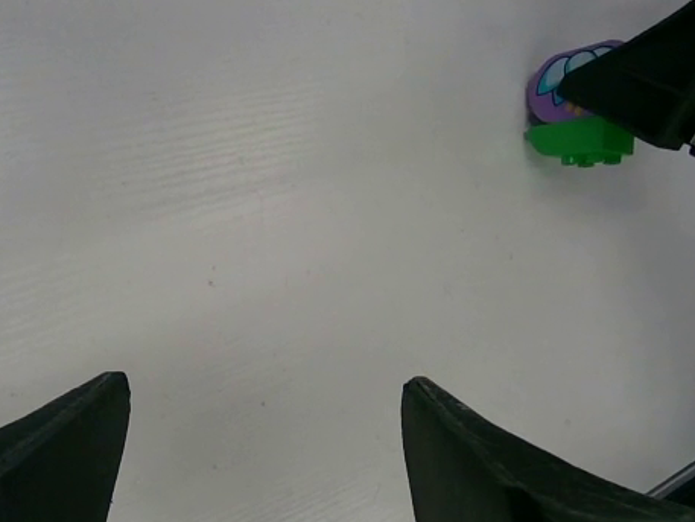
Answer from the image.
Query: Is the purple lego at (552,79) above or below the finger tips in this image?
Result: above
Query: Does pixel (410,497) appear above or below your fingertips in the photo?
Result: below
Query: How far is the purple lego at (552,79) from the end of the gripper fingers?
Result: 11.5 inches
